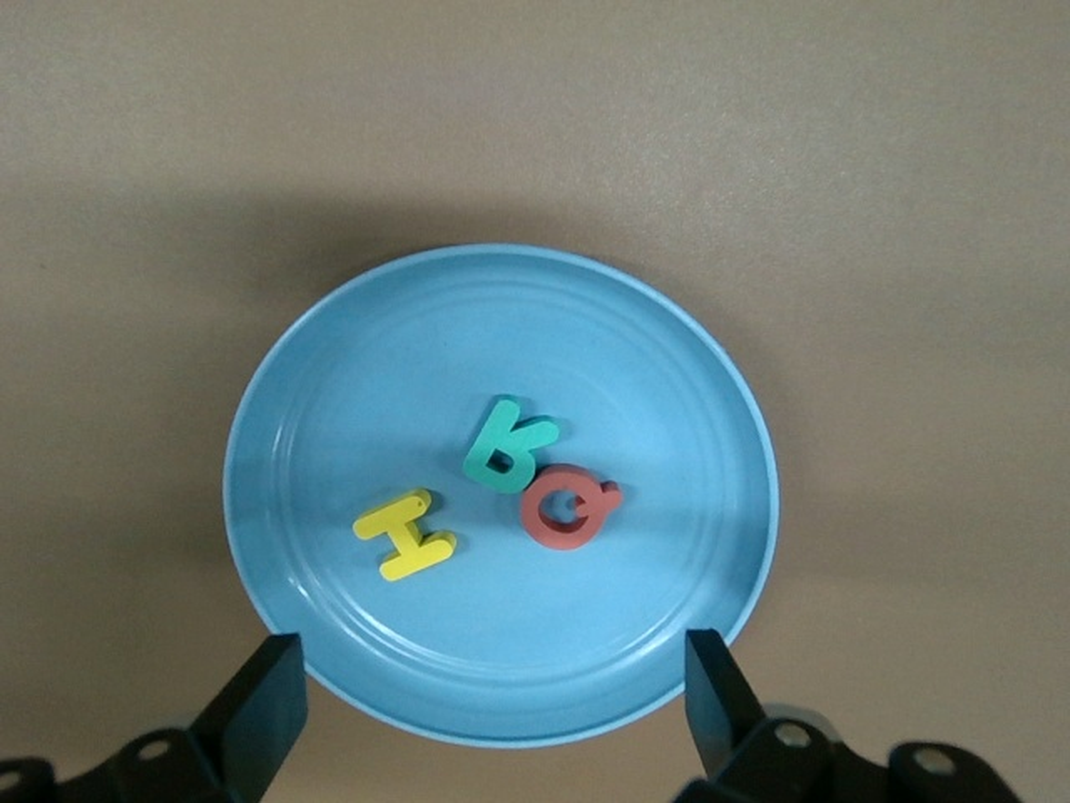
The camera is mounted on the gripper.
Q: Does a 0.08 meters opening suffice to grasp the blue plate across its width? (yes/no)
A: no
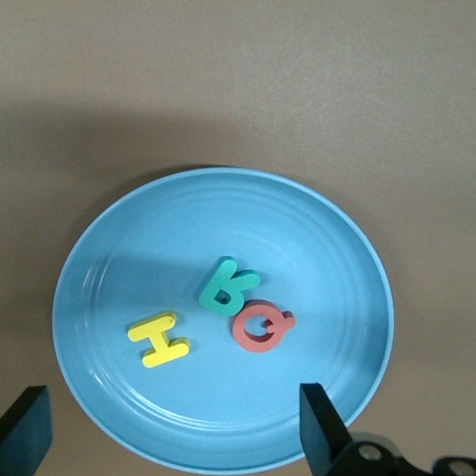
Q: Does a 0.09 meters opening suffice to grasp the round ridged sky-blue plate across its width? (yes/no)
A: no
